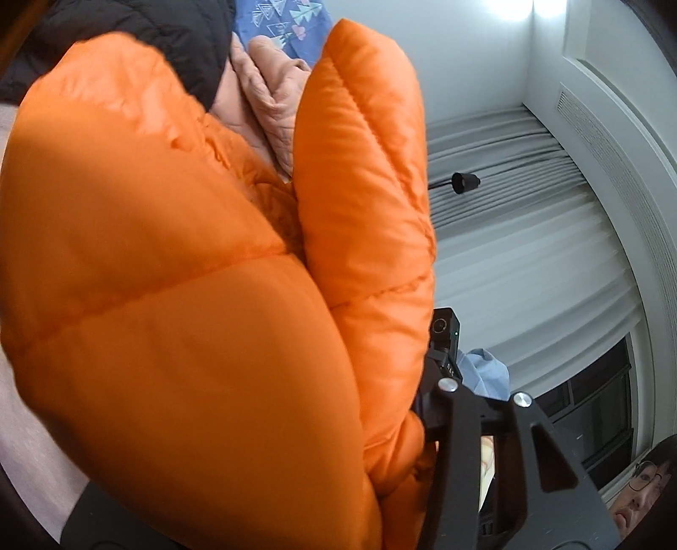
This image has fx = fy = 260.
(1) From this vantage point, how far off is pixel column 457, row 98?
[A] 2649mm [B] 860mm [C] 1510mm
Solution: C
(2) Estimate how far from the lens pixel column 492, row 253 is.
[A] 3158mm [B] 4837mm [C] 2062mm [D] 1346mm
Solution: D
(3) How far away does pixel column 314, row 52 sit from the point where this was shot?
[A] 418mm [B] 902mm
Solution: B
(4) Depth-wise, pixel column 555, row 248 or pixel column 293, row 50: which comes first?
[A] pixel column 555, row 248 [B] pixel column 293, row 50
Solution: B
